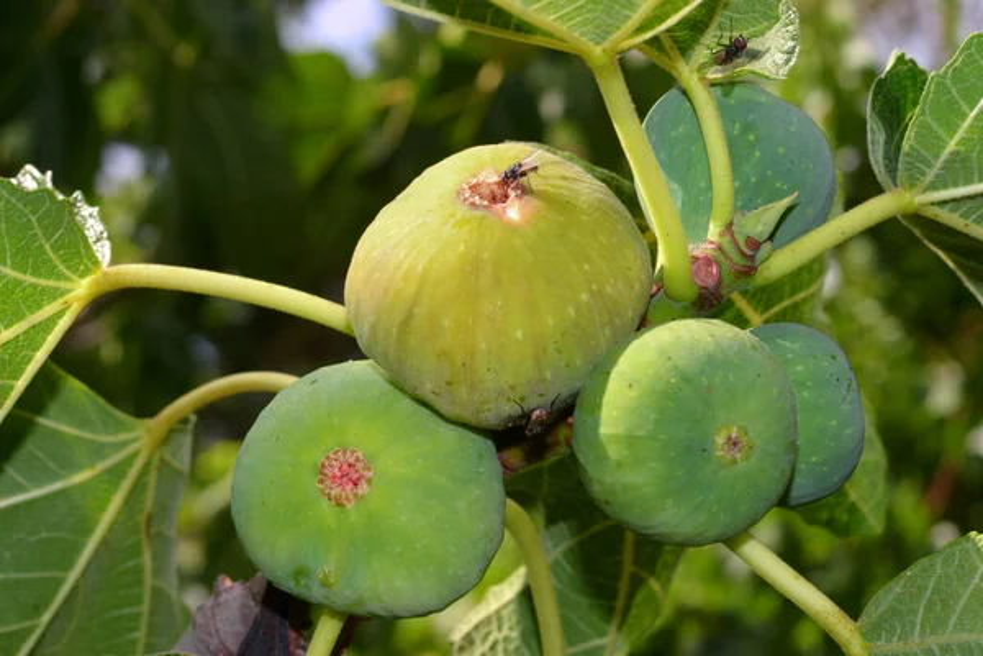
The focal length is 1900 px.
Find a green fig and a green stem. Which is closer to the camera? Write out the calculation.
Green fig: pixel (498, 282), depth ~ 29.7 cm
Green stem: pixel (220, 291), depth ~ 34.1 cm
Comparison: 29.7 < 34.1
Closer to the camera: green fig
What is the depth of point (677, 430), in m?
0.30
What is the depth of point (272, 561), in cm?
31.2
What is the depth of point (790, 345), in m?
0.33
